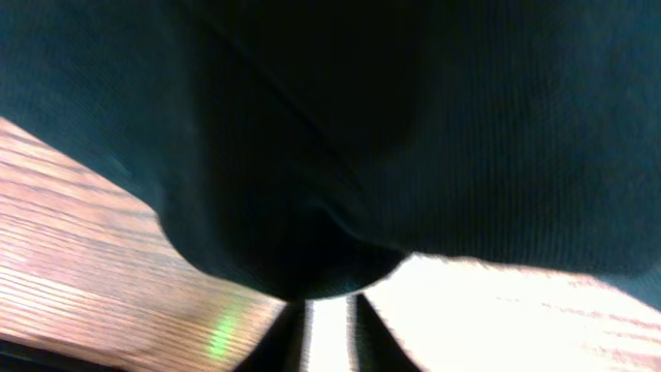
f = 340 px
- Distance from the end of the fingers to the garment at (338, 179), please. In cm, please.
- Approx. 3.6 cm
